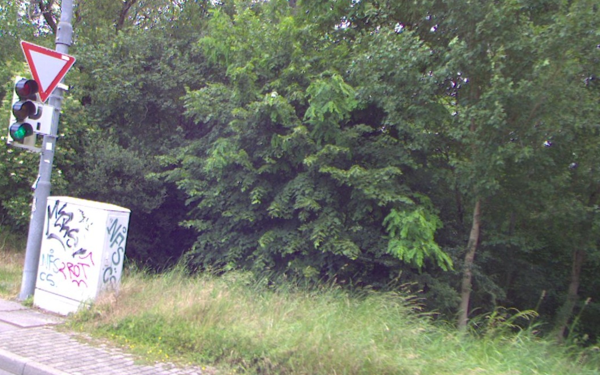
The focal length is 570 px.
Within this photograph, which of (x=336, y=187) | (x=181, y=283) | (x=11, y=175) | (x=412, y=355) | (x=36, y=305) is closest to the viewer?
(x=412, y=355)

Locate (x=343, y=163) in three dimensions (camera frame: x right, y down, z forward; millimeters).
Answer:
(715, -384, 10038)

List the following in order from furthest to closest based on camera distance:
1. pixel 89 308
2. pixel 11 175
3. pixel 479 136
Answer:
1. pixel 11 175
2. pixel 479 136
3. pixel 89 308

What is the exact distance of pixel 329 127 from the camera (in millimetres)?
10605

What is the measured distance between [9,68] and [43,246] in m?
6.16

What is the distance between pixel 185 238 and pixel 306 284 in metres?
6.77

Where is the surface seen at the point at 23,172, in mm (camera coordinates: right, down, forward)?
(-5763, -321, 11203)

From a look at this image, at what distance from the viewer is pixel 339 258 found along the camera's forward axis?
991 cm

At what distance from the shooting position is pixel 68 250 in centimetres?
707

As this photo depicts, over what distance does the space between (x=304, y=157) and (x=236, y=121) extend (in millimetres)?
1808

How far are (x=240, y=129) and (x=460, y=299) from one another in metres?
4.52

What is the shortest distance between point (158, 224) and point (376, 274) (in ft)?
18.5

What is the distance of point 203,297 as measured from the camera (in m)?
6.85

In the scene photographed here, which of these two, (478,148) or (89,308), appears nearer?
(89,308)

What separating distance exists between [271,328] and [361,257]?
12.3 ft

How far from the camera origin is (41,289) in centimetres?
724

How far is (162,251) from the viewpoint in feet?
47.4

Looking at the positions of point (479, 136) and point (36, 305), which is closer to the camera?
point (36, 305)

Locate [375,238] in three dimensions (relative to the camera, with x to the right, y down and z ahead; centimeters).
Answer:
(122, 83, 978)

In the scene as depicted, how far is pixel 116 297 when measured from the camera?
7.03m

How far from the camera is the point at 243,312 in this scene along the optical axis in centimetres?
671

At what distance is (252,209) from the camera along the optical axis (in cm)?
1064

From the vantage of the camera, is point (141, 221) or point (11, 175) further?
point (141, 221)
